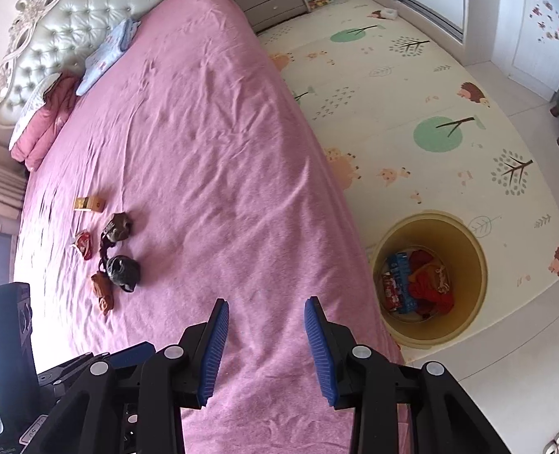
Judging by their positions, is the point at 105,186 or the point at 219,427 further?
the point at 105,186

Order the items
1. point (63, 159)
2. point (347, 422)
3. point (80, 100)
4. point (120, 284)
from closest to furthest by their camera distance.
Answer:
point (347, 422), point (120, 284), point (63, 159), point (80, 100)

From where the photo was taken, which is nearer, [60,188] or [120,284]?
[120,284]

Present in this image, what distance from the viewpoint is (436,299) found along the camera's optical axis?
1.959 ft

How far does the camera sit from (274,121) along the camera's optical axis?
38.8 centimetres

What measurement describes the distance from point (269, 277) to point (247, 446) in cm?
23.6

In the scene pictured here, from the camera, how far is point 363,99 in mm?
912

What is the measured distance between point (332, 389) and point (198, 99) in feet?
1.794

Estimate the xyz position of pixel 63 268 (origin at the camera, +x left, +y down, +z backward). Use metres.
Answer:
(0.662, 0.119, -0.564)

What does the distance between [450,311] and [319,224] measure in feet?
1.664

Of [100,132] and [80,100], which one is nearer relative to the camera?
[100,132]

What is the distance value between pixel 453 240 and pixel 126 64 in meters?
1.379

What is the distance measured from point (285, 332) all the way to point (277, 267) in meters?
0.080

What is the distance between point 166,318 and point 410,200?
2.527 ft

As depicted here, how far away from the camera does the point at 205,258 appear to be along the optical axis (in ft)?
1.157

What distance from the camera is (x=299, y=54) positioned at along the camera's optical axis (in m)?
1.110

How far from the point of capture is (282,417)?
24.3 centimetres

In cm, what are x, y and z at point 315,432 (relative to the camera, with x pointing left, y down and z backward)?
(-4.6, 23.9, -22.3)

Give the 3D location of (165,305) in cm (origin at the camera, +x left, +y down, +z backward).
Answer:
(17.8, 12.2, -35.6)

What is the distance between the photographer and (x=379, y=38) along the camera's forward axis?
972 millimetres

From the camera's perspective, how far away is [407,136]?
2.655ft

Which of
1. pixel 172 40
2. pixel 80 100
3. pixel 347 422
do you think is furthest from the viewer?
pixel 80 100

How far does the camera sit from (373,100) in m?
0.894
